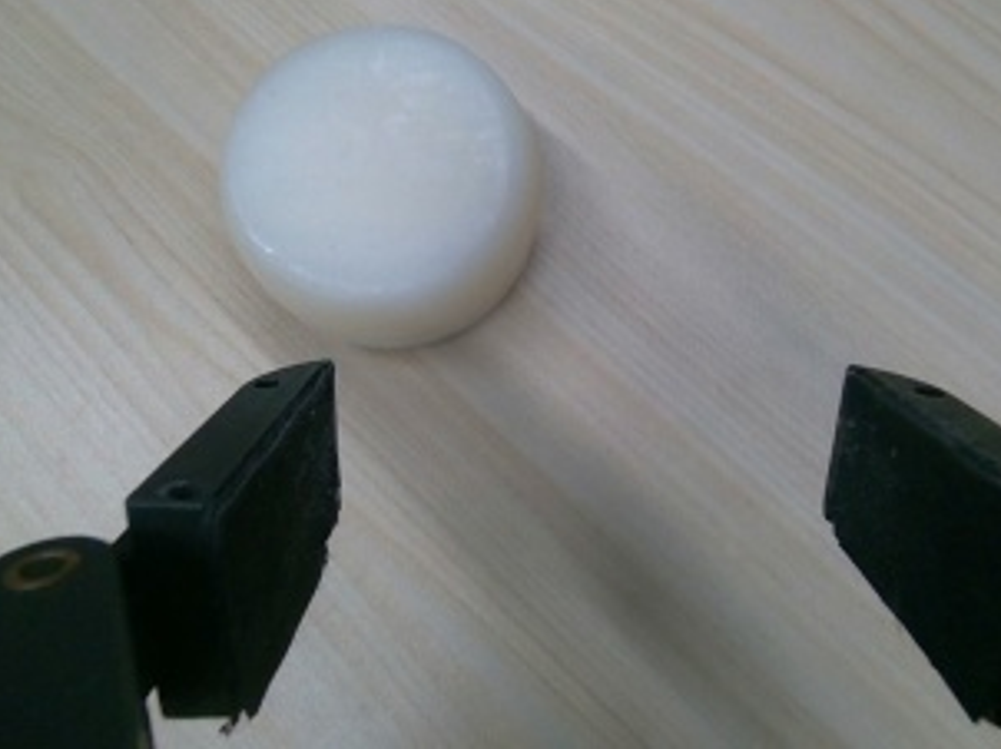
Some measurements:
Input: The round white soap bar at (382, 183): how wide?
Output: 0.062 m
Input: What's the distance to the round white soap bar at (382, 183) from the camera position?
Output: 0.139 m
